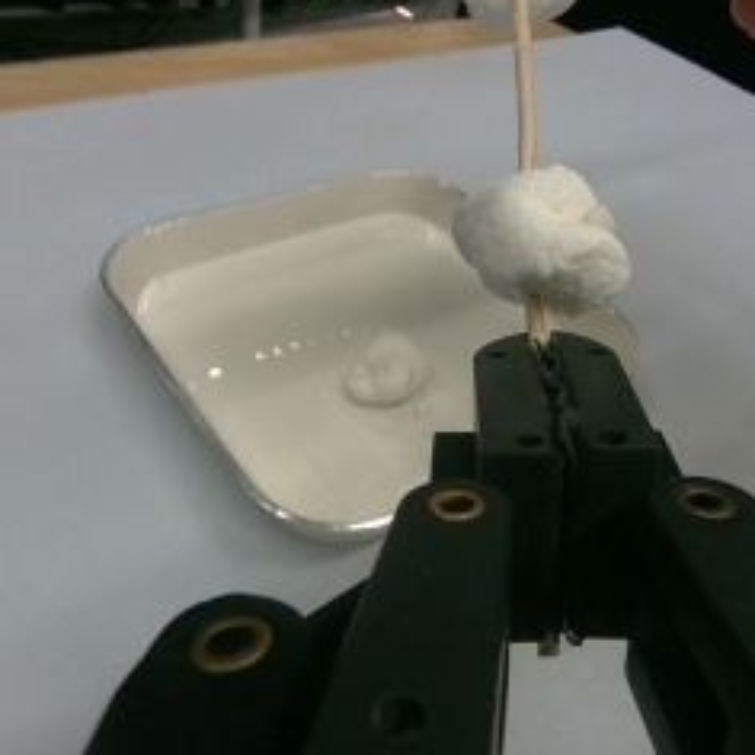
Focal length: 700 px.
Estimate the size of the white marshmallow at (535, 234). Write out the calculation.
True size: about 3.1 cm
Edge pixels: (510, 176), (572, 316)
Size in pixels = sqrt((572 - 510)^2 + (316 - 176)^2) = 153 px
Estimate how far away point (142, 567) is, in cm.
18.1
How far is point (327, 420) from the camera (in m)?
0.224
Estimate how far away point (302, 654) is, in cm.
5.7
